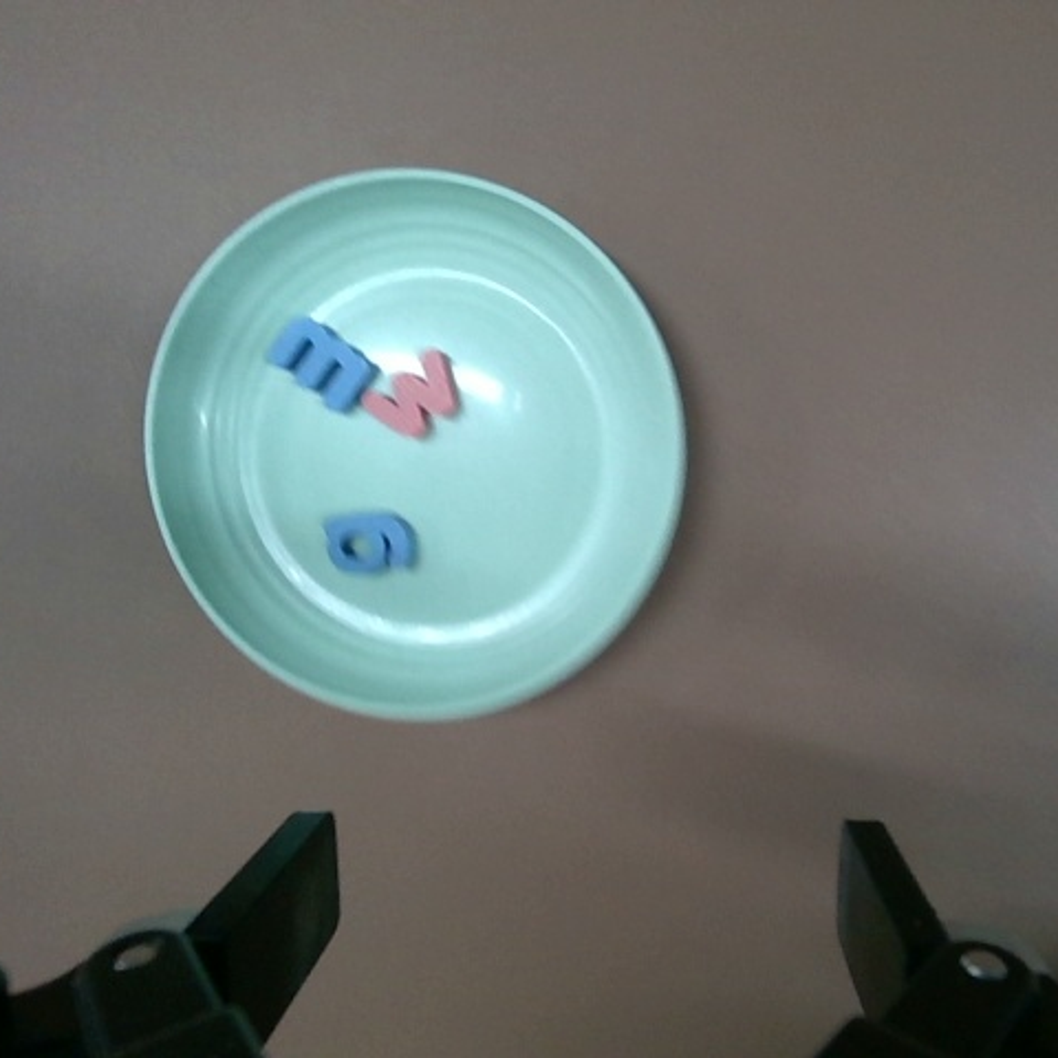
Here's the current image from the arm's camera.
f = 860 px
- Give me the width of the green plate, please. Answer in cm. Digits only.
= 19.9
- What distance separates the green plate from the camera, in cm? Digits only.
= 31.3
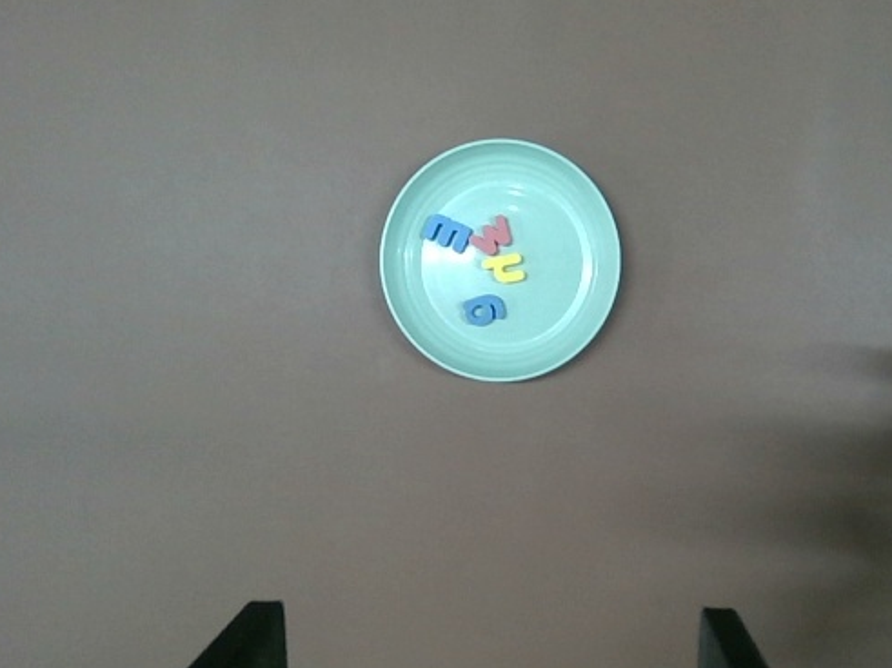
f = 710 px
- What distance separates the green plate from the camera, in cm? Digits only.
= 59.5
